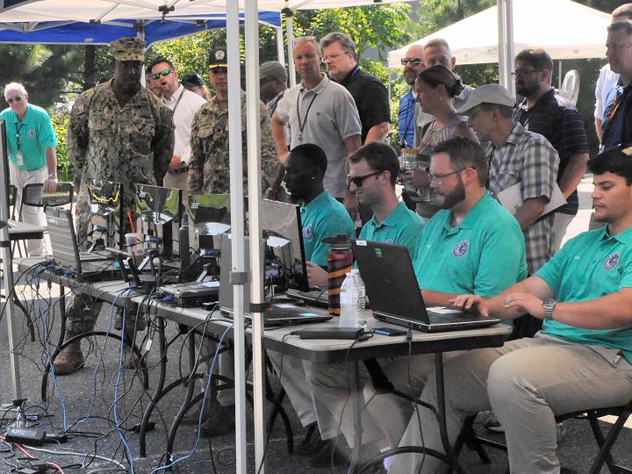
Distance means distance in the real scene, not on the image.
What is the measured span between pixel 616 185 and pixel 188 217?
92.7 inches

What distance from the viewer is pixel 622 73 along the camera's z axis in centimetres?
643

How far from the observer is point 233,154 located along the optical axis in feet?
12.7

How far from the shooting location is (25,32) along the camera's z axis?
10.4 m

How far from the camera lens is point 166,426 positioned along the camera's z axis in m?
5.44

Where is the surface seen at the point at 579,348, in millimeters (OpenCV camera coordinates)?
(964, 410, 3897)

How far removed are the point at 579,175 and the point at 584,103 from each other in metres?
18.2

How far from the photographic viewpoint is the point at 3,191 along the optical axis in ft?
18.6

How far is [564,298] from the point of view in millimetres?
4150

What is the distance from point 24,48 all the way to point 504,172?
1516 centimetres

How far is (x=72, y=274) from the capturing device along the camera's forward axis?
557cm

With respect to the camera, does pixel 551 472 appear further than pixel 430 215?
No

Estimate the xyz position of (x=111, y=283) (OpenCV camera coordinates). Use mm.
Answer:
(-1049, 241, 5316)

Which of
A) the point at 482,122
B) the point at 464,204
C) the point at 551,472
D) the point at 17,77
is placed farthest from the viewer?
the point at 17,77

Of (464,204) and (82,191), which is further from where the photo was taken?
(82,191)

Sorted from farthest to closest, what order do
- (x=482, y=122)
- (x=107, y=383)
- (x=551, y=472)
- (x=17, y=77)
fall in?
1. (x=17, y=77)
2. (x=107, y=383)
3. (x=482, y=122)
4. (x=551, y=472)

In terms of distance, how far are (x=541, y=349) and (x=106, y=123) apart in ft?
12.1

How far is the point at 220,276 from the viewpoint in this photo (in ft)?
14.0

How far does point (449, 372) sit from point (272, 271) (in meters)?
0.94

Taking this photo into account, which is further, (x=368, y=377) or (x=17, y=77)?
(x=17, y=77)

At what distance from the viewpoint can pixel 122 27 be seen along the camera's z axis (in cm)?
1049

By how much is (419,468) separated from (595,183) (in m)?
1.28

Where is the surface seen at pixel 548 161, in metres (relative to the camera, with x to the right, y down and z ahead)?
(1.15, -0.37, 5.30)
